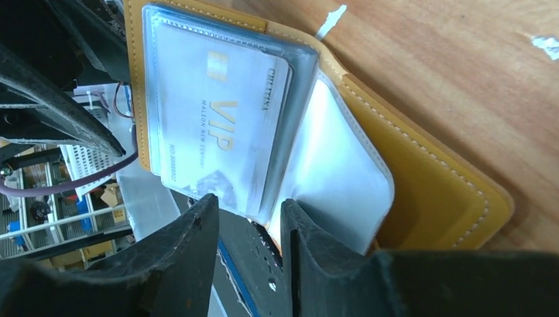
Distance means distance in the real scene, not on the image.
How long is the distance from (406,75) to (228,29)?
2.51 inches

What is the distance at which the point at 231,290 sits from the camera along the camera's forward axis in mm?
254

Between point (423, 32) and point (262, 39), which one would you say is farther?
point (262, 39)

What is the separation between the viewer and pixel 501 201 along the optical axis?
0.255ft

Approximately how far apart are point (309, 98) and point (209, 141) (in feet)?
0.170

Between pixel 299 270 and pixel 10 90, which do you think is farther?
pixel 10 90

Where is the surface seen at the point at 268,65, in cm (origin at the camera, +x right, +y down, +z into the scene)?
(-0.4, -3.4, 12.0)

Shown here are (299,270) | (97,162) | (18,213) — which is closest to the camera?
(299,270)

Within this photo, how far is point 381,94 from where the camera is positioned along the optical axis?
10.4 cm

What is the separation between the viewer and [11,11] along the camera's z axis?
0.506 ft

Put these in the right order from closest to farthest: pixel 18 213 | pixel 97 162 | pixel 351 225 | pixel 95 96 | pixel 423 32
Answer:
pixel 423 32 → pixel 351 225 → pixel 95 96 → pixel 97 162 → pixel 18 213

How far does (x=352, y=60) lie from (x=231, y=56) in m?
0.044

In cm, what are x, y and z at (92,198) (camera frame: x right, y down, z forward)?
(-224.7, 48.3, 385.5)

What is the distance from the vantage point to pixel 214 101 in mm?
137

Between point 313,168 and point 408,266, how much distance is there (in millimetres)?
95

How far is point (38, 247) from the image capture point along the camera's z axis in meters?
3.768

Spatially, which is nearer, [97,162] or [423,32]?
[423,32]

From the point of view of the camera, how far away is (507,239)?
81mm

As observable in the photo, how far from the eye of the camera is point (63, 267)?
3763mm

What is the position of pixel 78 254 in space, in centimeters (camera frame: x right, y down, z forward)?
(-241.6, 115.4, 383.4)

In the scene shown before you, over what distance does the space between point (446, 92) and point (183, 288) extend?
0.275ft

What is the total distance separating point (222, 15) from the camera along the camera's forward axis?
0.123m

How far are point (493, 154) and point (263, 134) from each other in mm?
81
